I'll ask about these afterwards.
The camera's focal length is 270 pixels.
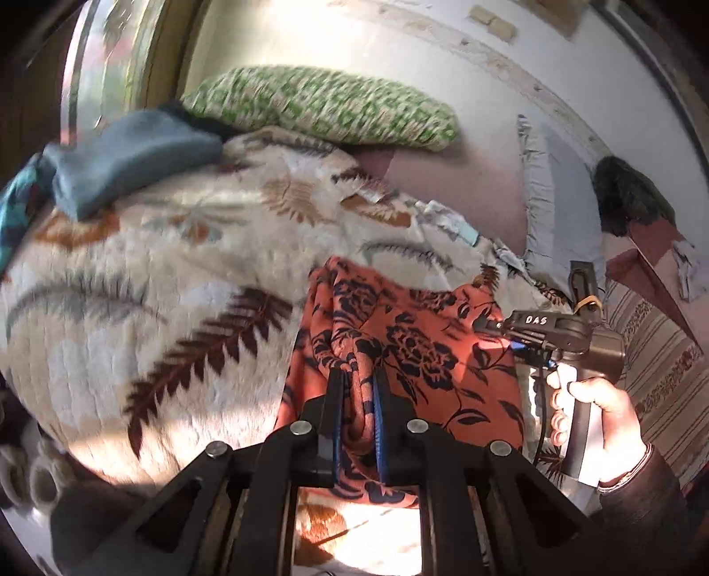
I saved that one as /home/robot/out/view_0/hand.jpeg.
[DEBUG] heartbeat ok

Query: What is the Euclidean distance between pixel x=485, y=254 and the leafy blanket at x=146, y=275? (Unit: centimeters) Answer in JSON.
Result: {"value_cm": 65.2}
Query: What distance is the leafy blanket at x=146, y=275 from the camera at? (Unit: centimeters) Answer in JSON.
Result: {"value_cm": 22.1}
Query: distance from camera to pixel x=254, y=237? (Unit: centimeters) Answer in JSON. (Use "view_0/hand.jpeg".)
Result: {"value_cm": 32.7}
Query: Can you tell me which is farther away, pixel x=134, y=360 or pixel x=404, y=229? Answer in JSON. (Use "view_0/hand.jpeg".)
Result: {"value": "pixel x=404, y=229"}
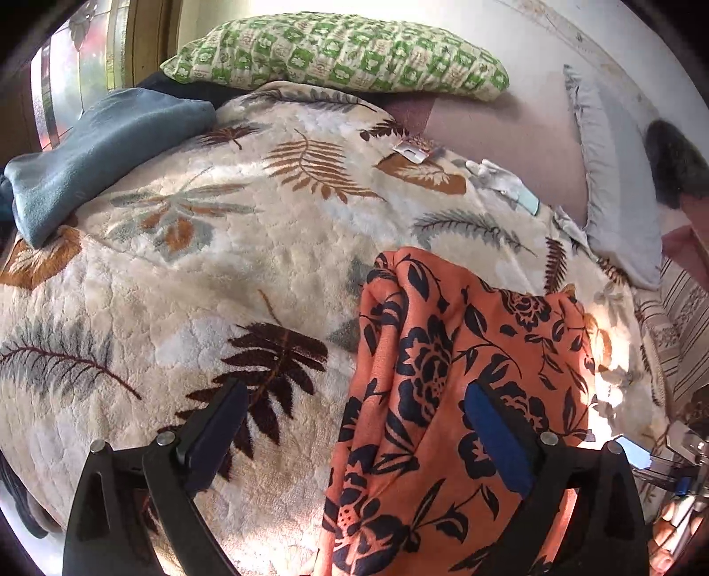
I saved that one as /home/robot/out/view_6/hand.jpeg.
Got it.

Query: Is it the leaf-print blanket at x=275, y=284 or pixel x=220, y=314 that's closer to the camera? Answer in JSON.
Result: {"value": "pixel x=220, y=314"}
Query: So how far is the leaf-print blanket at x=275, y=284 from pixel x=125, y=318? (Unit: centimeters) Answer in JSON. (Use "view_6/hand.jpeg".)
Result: {"value_cm": 11.9}
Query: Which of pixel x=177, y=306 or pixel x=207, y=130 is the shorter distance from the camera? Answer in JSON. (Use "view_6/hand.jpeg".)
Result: {"value": "pixel x=177, y=306"}
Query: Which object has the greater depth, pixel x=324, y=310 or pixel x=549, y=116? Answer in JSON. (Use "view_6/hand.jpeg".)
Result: {"value": "pixel x=549, y=116"}
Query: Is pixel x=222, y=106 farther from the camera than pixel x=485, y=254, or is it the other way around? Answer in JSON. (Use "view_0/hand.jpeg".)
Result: {"value": "pixel x=485, y=254"}
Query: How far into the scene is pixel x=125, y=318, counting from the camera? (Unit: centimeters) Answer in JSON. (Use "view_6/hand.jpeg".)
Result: {"value_cm": 14.2}
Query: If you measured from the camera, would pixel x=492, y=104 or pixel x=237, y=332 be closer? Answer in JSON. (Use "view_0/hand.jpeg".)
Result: {"value": "pixel x=237, y=332"}
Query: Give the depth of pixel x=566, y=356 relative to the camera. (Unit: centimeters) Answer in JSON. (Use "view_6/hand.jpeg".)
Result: {"value_cm": 18.4}
